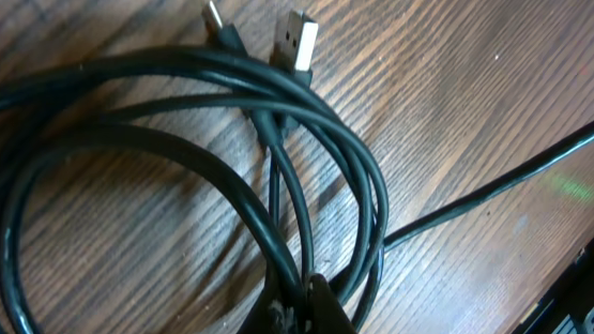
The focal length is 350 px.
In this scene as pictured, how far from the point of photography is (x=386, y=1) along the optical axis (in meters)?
0.116

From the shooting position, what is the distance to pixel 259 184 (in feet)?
0.400

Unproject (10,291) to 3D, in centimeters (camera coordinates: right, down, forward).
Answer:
(-7.8, 3.4, 9.5)

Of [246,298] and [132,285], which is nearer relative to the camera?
[132,285]

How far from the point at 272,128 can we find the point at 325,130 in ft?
0.052

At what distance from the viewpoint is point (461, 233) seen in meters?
0.190

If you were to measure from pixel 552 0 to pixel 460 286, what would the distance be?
0.528 feet

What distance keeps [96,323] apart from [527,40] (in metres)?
0.206

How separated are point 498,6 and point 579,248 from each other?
0.236 meters

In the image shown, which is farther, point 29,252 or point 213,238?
point 213,238

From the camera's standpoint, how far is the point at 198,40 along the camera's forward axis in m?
0.096

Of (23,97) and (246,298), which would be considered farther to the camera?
(246,298)

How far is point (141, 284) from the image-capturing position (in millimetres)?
116

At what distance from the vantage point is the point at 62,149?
8.6 centimetres

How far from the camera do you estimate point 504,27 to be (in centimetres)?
14.5

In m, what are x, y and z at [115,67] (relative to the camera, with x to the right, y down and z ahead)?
(-0.042, -0.023, 0.080)

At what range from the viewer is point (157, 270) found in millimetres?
117

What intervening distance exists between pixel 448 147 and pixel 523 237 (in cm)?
11.7

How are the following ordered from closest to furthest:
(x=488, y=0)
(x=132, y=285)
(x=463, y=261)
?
(x=132, y=285) → (x=488, y=0) → (x=463, y=261)

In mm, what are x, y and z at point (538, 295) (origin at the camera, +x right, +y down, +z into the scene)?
(194, 103, 272)

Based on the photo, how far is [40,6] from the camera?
0.259 feet

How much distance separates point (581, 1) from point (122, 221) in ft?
0.716

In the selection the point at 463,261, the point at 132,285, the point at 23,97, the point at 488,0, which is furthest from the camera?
the point at 463,261
